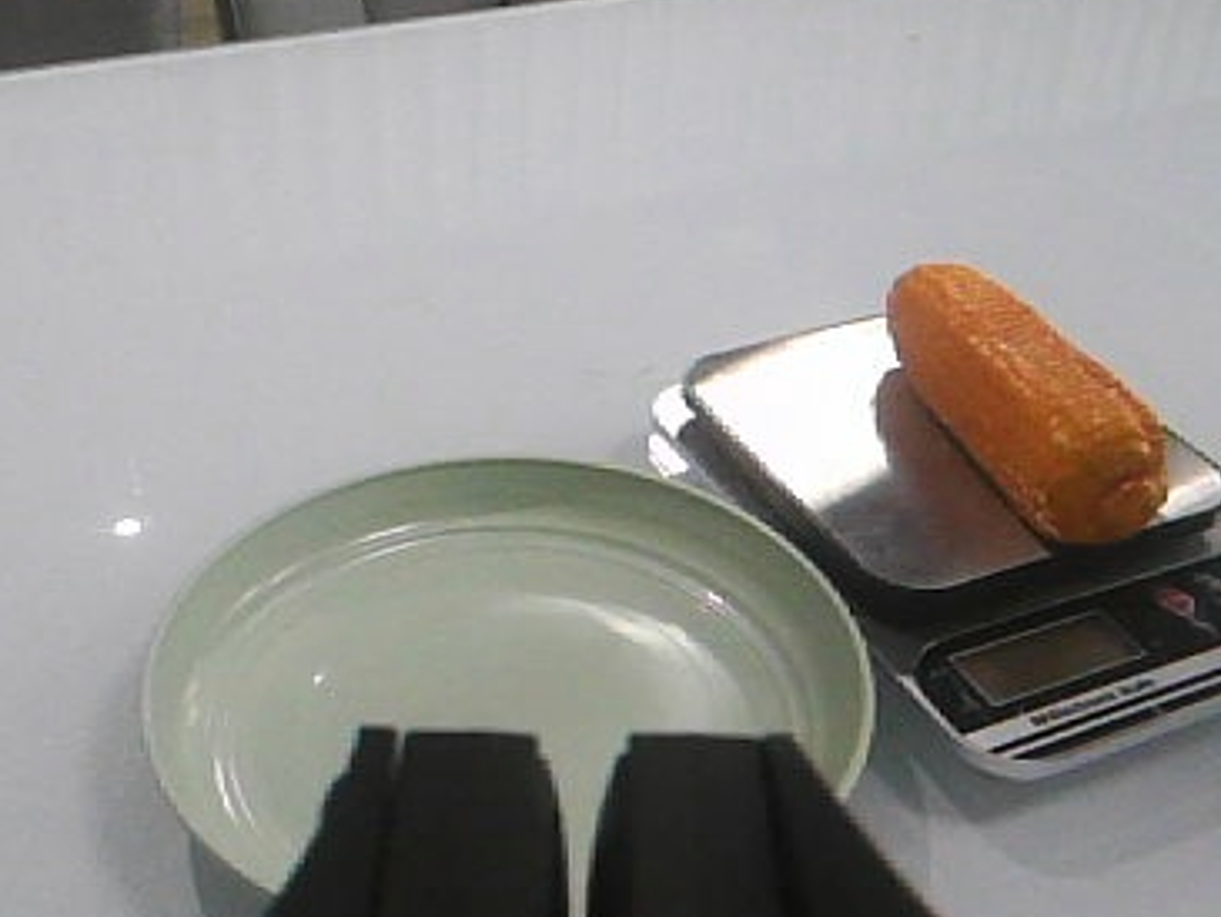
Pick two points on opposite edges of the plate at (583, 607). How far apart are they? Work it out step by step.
Physical size ≈ 19.5 cm
Opposite edges: (156, 644), (867, 728)
Size in pixels = √((867 − 156)² + (728 − 644)²) = 716 px
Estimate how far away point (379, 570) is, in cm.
50.8
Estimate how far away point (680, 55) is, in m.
0.915
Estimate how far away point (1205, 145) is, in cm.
83.1
